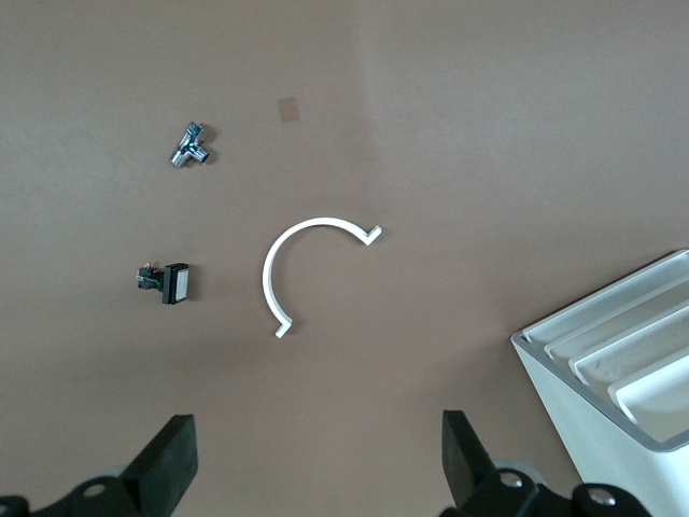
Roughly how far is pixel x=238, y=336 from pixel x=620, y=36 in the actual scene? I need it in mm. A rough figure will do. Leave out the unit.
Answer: 635
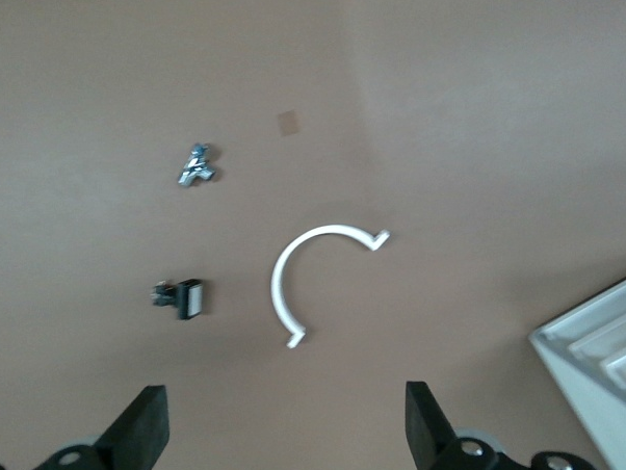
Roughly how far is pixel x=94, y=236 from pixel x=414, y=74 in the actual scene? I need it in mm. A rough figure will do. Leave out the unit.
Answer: 480
